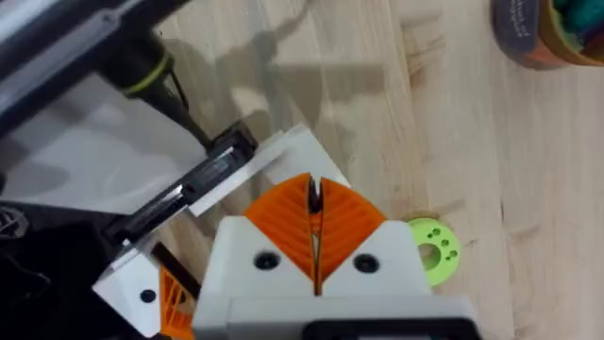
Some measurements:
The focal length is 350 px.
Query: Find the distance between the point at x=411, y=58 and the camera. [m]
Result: 0.376 m.
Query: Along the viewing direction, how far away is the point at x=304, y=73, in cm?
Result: 37.3 cm.
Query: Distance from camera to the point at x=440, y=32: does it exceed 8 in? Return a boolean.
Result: True
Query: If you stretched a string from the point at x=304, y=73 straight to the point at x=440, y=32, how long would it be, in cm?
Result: 15.2 cm.
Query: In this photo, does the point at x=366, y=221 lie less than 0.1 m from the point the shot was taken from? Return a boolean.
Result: False
